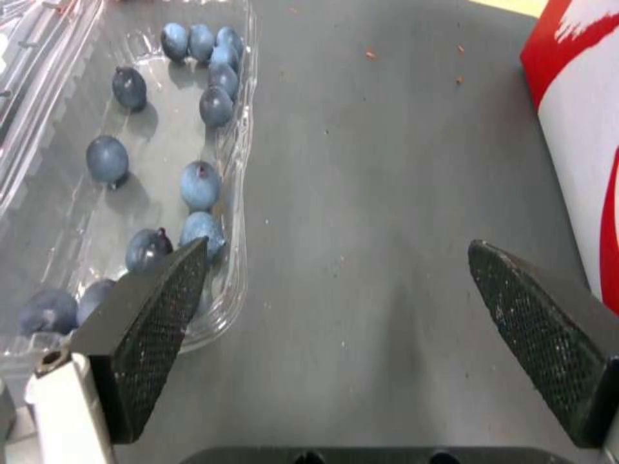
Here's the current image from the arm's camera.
Along the viewing direction, how far away is point [479, 402]? Round it. -> 14 centimeters
Along the viewing direction, how far away is point [483, 181]? Round it. -> 21 centimeters
Along the viewing direction, how far away is point [50, 111]? Round it. -> 20 centimeters
Along the viewing direction, how far away is point [573, 373]? Round it. -> 7 centimeters
Along the viewing direction, how far away is point [543, 356]? Round it. -> 8 centimeters
Along the viewing direction, how far away is point [500, 176]? Round it. -> 21 centimeters
At what distance from the camera does point [265, 340] appear? Round it. -> 14 centimeters
